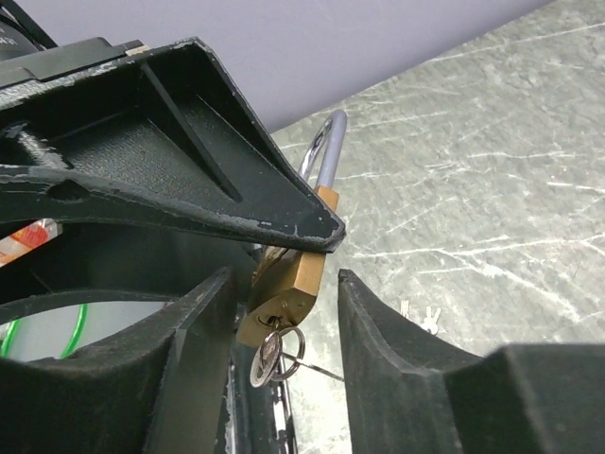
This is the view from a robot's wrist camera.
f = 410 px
Input: How far does the camera sit from point x=67, y=341 in cm?
Output: ~65.7 centimetres.
Input: For this image, determine the depth of point x=549, y=152. Give it in cm.
Output: ~50.3 centimetres.
Input: Can you tell if point x=210, y=241 is closer to the camera than point x=232, y=51?
Output: Yep.
Input: Along the viewing direction, how far away is point x=146, y=340 in cm?
Output: ~8.1 centimetres.
